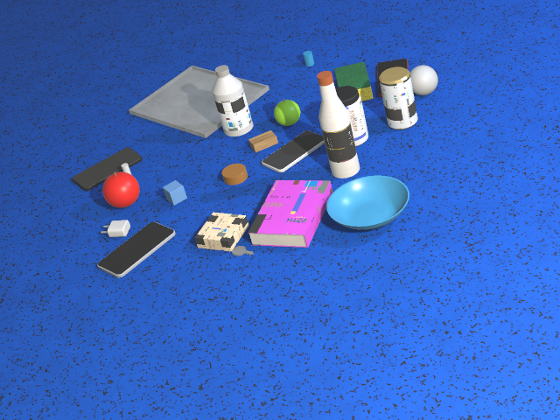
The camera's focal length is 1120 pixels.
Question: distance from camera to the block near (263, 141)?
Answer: The distance from the camera to the block near (263, 141) is 246 cm.

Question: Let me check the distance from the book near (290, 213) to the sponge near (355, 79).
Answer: distance from the book near (290, 213) to the sponge near (355, 79) is roughly 49 cm

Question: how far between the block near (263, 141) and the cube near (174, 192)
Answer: The real-world distance between the block near (263, 141) and the cube near (174, 192) is approximately 24 cm.

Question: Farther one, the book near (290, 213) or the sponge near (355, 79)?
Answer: Comparing the book near (290, 213) with the sponge near (355, 79), the object at greater depth is the sponge.

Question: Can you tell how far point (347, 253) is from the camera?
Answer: The scene depth at point (347, 253) is 211 cm.

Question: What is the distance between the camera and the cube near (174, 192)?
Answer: Along the camera's viewing axis, the cube near (174, 192) is 235 cm out.

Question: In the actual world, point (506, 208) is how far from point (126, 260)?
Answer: In the real scene, point (506, 208) and point (126, 260) are separated by 75 cm, point to point.

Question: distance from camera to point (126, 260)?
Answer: The camera's distance to point (126, 260) comes out to 223 cm.

